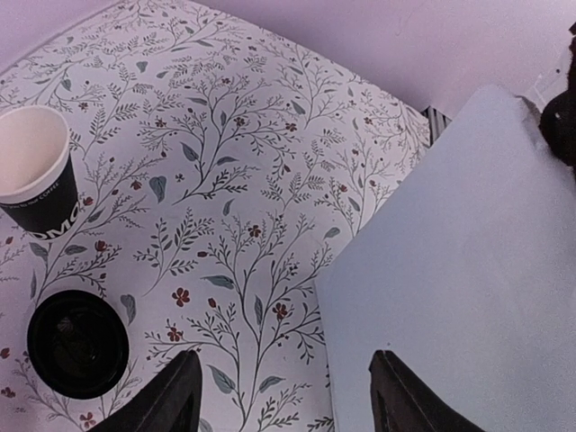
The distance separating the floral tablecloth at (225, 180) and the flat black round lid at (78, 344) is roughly 231 mm.
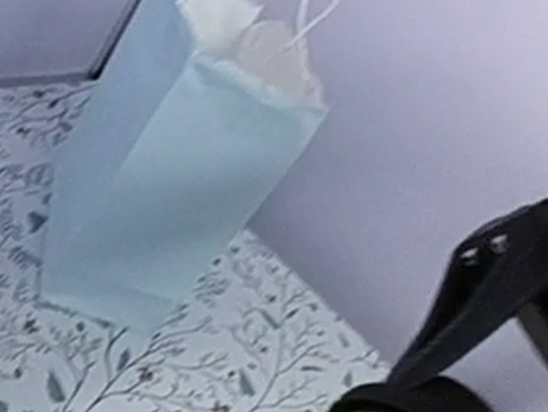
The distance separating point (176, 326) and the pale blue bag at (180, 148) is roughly 222 mm.
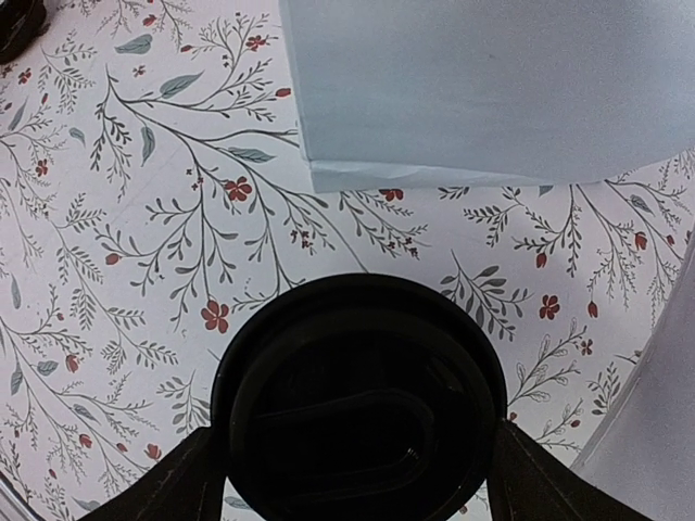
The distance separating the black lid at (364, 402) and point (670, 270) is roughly 290 mm.
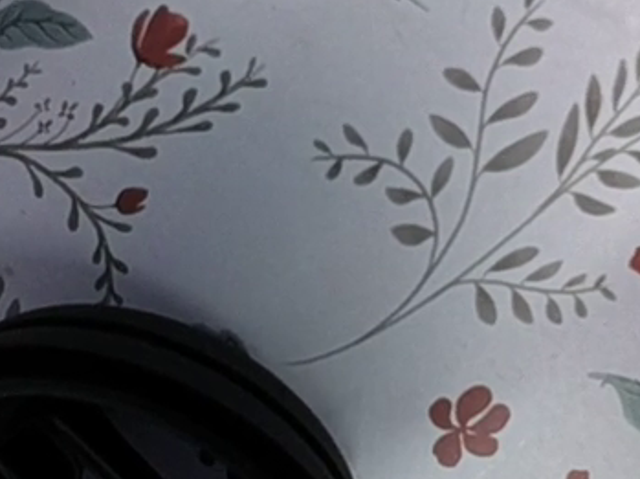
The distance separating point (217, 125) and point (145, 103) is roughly 14 mm.
